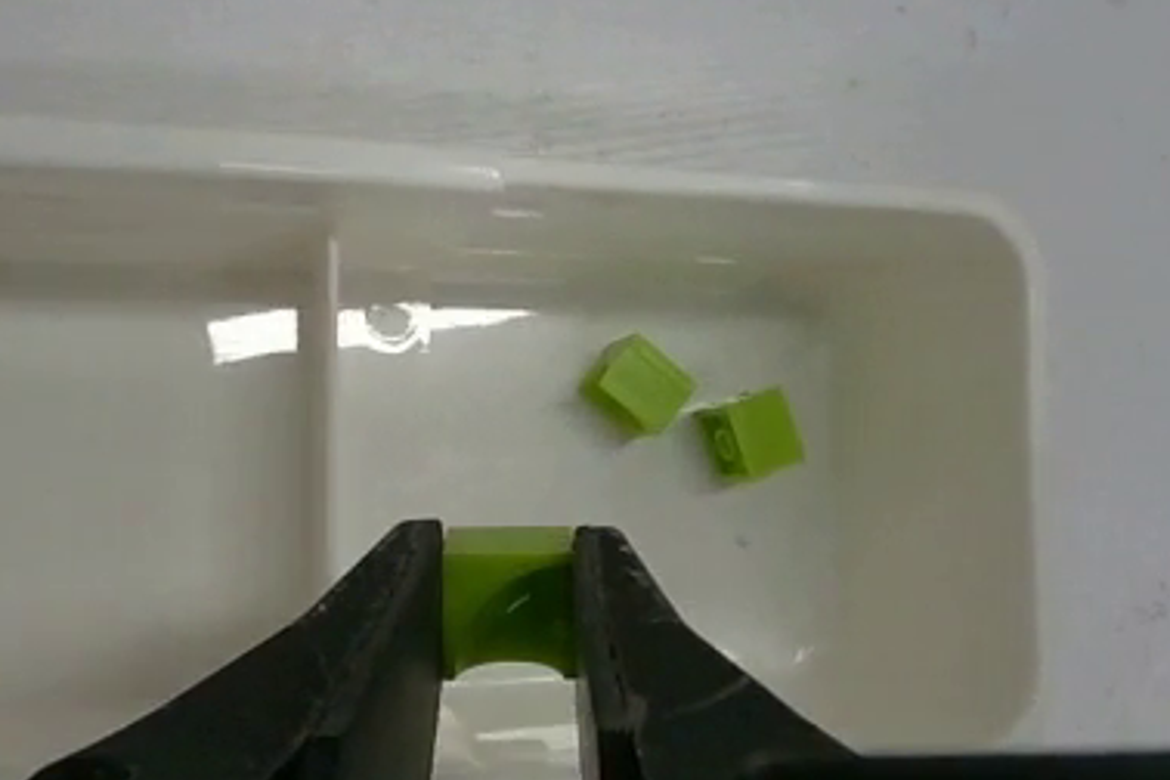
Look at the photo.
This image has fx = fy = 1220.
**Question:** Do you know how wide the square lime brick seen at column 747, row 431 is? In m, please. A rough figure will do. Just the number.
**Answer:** 0.02

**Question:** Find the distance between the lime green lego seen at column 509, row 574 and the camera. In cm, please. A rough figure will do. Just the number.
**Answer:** 14

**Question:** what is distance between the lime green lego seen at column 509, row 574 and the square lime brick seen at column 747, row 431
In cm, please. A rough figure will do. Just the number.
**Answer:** 11

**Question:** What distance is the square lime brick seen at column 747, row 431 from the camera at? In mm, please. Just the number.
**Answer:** 239

